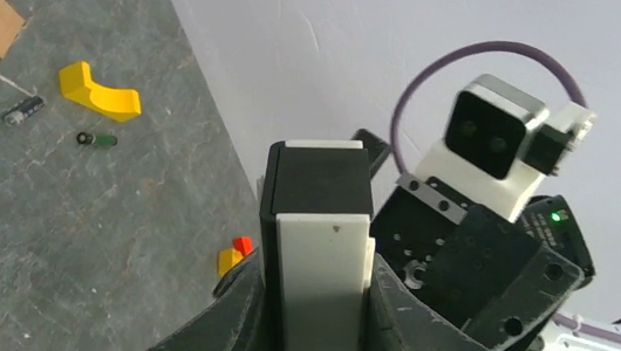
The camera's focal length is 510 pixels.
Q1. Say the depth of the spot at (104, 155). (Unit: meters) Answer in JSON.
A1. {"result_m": 0.47}

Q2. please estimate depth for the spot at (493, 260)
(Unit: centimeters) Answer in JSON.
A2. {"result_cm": 25}

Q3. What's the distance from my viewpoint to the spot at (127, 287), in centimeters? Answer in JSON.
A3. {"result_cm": 43}

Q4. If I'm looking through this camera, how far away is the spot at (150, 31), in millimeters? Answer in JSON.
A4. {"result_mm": 631}

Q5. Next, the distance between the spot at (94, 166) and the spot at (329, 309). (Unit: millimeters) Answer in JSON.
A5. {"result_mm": 387}

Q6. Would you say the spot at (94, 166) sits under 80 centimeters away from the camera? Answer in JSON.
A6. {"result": true}

